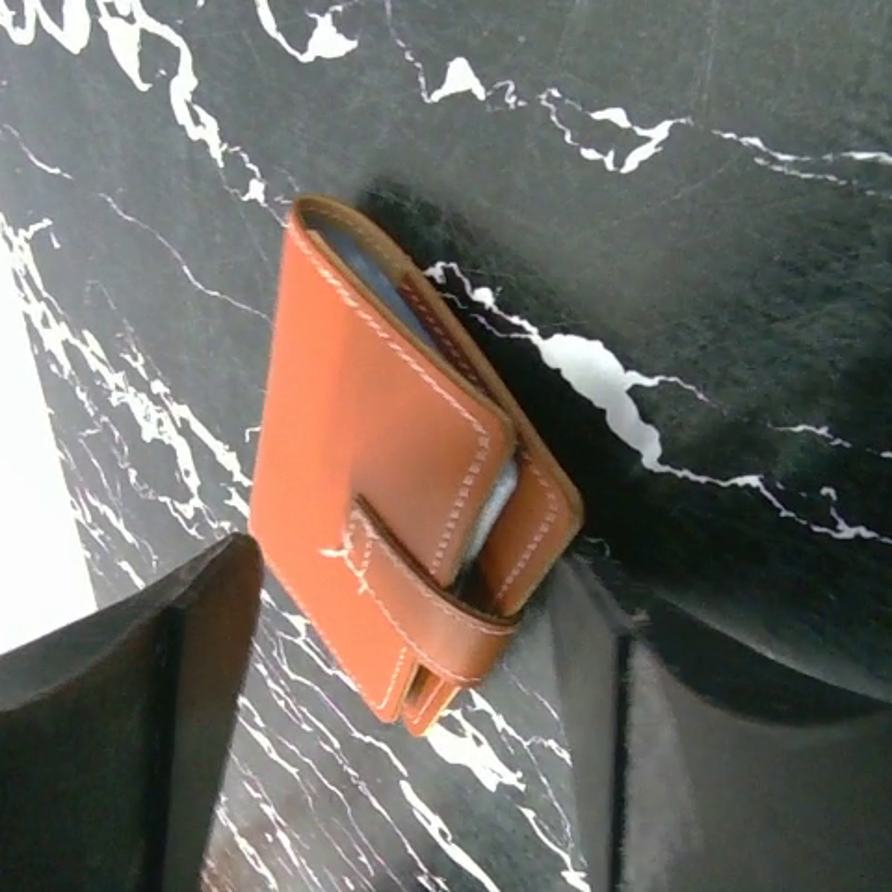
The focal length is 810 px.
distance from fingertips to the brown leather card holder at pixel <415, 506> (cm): 1.0
